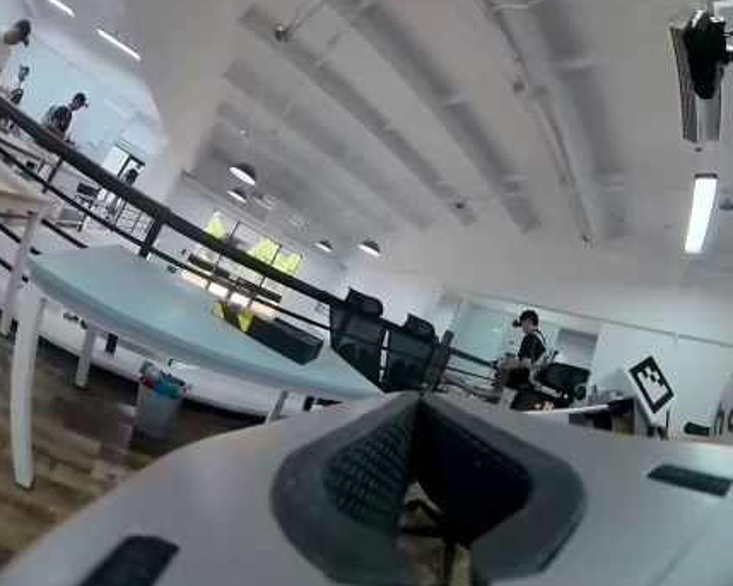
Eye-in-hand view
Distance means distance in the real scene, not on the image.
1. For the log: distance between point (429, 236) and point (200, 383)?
582.2 cm
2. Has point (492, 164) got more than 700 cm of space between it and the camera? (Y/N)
N
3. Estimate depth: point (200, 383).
166.0 cm
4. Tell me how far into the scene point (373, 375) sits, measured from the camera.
179.2 cm
